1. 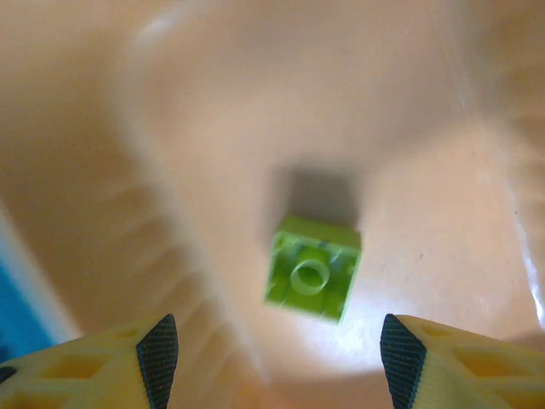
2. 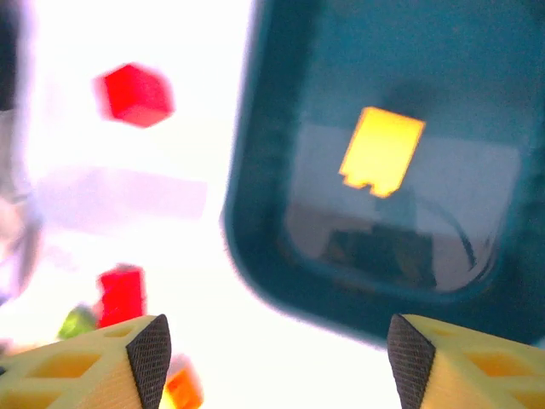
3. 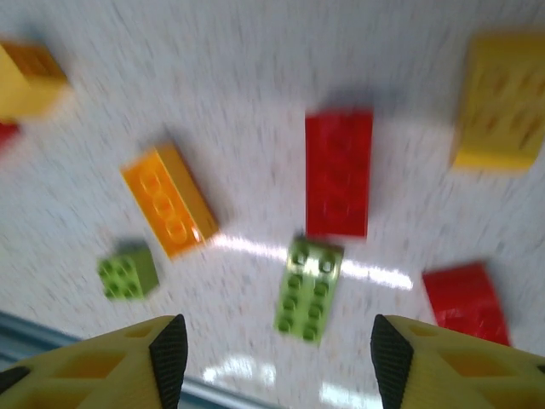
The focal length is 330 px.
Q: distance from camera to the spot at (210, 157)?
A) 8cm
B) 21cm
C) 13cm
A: B) 21cm
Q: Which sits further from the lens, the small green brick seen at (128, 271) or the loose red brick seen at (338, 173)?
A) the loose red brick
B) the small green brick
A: B) the small green brick
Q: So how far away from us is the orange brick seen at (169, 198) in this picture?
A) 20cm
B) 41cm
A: A) 20cm
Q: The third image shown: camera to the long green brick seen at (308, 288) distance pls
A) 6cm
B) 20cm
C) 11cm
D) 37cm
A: B) 20cm
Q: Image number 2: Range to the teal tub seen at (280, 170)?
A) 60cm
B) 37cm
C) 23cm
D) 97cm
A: C) 23cm
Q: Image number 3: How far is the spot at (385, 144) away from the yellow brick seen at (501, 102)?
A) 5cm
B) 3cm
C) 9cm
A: A) 5cm
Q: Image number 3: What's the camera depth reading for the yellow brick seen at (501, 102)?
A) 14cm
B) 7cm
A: A) 14cm
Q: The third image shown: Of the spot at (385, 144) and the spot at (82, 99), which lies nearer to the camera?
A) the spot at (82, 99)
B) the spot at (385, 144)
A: B) the spot at (385, 144)
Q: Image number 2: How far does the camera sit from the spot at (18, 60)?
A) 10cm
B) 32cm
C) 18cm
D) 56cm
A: B) 32cm
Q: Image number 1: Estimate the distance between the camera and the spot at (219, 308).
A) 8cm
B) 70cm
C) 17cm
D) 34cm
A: C) 17cm
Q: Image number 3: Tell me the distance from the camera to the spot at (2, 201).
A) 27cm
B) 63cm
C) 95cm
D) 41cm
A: A) 27cm
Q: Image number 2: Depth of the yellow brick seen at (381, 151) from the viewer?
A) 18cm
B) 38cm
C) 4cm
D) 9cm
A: A) 18cm
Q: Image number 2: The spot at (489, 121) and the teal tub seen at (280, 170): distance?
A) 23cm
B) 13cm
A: B) 13cm
